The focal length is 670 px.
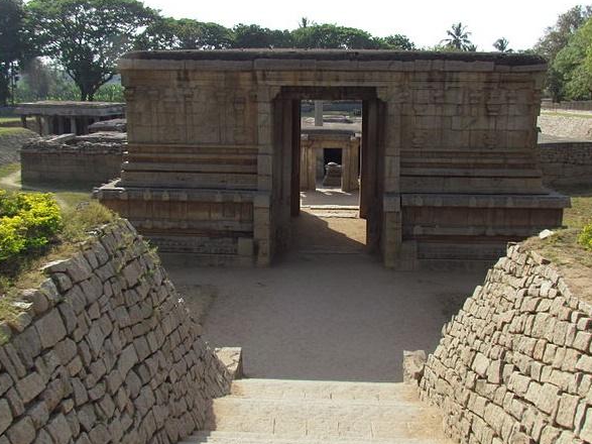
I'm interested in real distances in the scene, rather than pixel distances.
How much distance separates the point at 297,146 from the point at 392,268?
9555mm

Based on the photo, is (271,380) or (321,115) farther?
(321,115)

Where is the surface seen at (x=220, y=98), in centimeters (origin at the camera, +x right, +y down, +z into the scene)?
(-214, -350, 1903)

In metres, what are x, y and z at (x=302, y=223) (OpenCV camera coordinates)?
(0.23, 0.06, 25.69)

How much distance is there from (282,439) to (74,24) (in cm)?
6402

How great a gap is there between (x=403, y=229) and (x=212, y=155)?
230 inches

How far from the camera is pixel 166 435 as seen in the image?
7.40 meters

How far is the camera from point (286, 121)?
22.7m

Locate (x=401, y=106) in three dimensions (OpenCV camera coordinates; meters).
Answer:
(2.95, -3.22, 18.74)

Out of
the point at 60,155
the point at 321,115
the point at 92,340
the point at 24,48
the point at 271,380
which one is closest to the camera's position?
the point at 92,340

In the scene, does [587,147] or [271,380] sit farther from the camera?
[587,147]

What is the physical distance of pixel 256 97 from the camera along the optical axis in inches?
741

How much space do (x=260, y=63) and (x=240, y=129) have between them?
1.96m

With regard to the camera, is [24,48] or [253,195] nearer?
[253,195]

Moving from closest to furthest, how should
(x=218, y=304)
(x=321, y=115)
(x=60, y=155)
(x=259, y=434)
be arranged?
(x=259, y=434) < (x=218, y=304) < (x=60, y=155) < (x=321, y=115)

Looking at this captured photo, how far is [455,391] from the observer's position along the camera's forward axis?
8.73 m

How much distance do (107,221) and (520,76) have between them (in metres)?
14.2

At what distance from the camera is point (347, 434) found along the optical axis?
337 inches

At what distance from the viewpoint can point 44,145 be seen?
30.8 m

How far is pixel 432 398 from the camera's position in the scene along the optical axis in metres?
9.91

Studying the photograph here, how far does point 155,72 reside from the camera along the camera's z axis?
751 inches

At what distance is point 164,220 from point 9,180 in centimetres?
1516

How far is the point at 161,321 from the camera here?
8.35m
